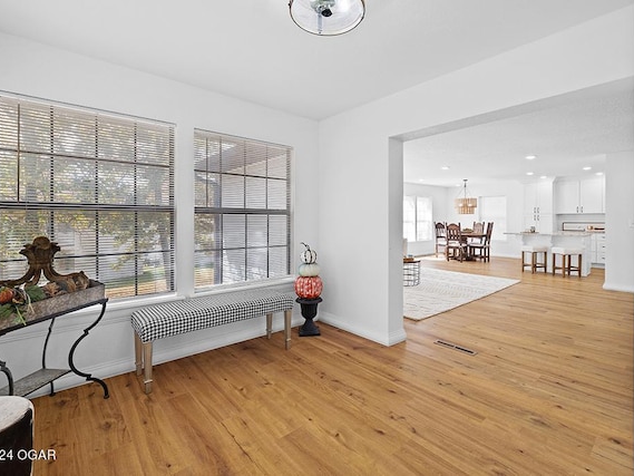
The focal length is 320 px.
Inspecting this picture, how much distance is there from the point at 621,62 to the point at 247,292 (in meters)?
3.40

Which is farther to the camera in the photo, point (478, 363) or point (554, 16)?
point (478, 363)

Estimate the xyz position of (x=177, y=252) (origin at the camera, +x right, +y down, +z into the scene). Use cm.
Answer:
(-130, 14, 304)

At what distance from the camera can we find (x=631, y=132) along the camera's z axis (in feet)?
14.2

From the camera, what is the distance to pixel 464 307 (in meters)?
4.68

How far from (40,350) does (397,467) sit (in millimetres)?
2611

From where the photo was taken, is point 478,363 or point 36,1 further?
point 478,363

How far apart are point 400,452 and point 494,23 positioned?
8.75 ft

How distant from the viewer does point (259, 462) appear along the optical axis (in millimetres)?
1729

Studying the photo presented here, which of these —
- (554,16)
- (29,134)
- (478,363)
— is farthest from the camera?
(478,363)

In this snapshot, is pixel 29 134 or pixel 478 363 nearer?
pixel 29 134

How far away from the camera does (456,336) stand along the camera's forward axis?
3521mm

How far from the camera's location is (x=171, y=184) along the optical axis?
3.02m

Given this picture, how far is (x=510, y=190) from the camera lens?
10.0 meters

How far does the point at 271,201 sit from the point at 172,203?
1.09 meters

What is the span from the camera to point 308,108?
362 centimetres

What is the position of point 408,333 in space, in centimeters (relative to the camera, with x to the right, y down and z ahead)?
(105, 110, 362)

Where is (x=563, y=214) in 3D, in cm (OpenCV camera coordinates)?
(731, -69, 923)

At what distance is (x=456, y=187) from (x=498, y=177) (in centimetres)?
266

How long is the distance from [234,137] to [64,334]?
2.28 m

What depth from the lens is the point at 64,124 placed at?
254 cm

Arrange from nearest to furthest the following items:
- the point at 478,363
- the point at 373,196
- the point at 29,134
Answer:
the point at 29,134 < the point at 478,363 < the point at 373,196

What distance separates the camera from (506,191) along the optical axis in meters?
10.2
